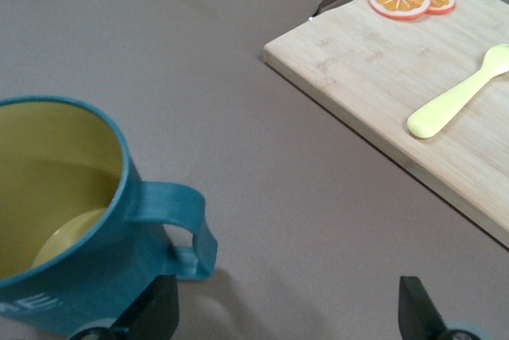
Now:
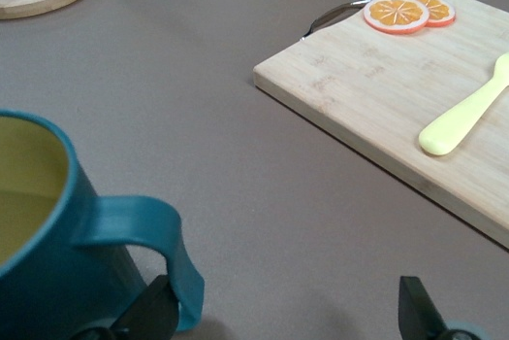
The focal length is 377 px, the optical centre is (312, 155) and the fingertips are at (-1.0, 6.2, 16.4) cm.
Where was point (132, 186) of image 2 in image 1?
[155, 148]
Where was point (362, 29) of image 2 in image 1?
[366, 13]
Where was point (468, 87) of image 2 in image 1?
[458, 76]
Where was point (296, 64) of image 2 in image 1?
[302, 45]
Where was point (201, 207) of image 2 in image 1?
[214, 170]
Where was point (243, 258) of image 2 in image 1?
[250, 217]
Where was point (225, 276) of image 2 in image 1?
[234, 230]
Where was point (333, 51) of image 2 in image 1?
[337, 34]
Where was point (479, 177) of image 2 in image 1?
[456, 159]
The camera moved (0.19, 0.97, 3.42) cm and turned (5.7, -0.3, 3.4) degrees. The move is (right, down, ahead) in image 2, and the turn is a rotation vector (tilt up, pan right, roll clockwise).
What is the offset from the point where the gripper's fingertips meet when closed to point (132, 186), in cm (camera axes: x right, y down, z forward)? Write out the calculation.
Match in image 1: (155, 148)
Lens distortion: small
With the camera's turn undone = (155, 148) rotated by (-5.7, 0.3, -3.4) degrees = (158, 195)
Parallax in x = 158 − 132 = 26 px
Pixels from centre = 158 − 312 = -154 px
Depth = (focal length × move right − pixels from centre × move ahead) ÷ parallax = (377 × 0.19 − (-154) × 3.42) ÷ 26 = (71.63 − (-526.68)) ÷ 26 = 598.31 ÷ 26 = 23.0 cm
Right of the camera = (x − centre x) × depth ÷ focal length = (132 − 312) × 23.0 ÷ 377 = -11.0 cm
Down from the camera = (y − centre y) × depth ÷ focal length = (186 − 155) × 23.0 ÷ 377 = 1.9 cm
Offset = (right, down, depth) − fingertips = (-11.0, 1.9, 23.0) − (-1.0, 6.2, 16.4) = (-10.0, -4.3, 6.6) cm
Would closing now pinch that exact spot? no
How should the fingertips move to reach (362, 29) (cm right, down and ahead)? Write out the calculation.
Match in image 1: (366, 13)
Lens distortion: small
With the camera's turn undone = (366, 13) rotated by (-5.7, 0.3, -3.4) degrees = (359, 51)
Parallax in y = 51 − 29 = 22 px
Pixels from centre = 51 − 155 = -104 px
Depth = (focal length × move down − pixels from centre × move ahead) ÷ parallax = (377 × 0.97 − (-104) × 3.42) ÷ 22 = (365.69 − (-355.68)) ÷ 22 = 721.37 ÷ 22 = 32.8 cm
Right of the camera = (x − centre x) × depth ÷ focal length = (362 − 312) × 32.8 ÷ 377 = 4.4 cm
Down from the camera = (y − centre y) × depth ÷ focal length = (29 − 155) × 32.8 ÷ 377 = -11.0 cm
Offset = (right, down, depth) − fingertips = (4.4, -11.0, 32.8) − (-1.0, 6.2, 16.4) = (5.4, -17.2, 16.4) cm
Would closing now pinch that exact spot? no
